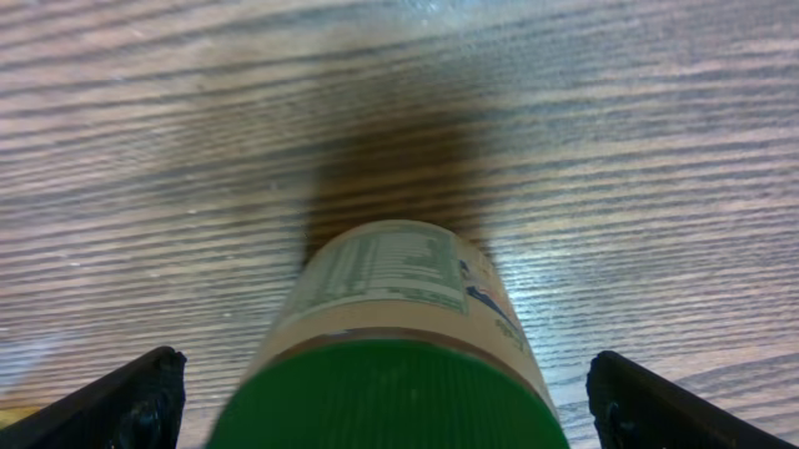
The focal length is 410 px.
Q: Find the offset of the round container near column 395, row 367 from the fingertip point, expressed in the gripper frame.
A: 0.0 centimeters right; 2.6 centimeters up; 2.5 centimeters back.
